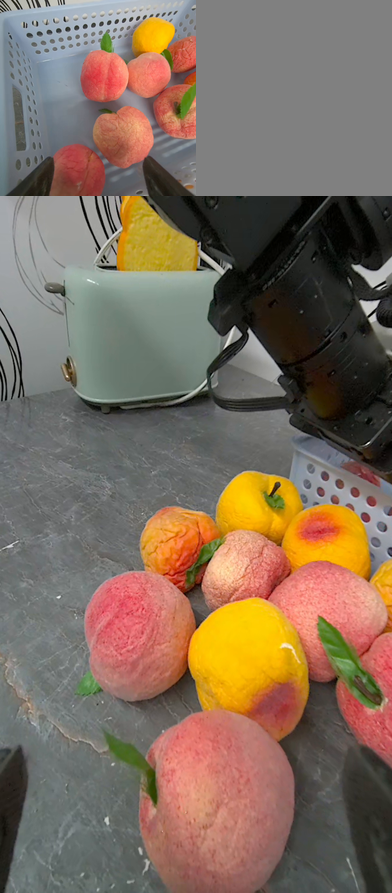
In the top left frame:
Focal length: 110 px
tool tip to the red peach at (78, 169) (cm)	2.7
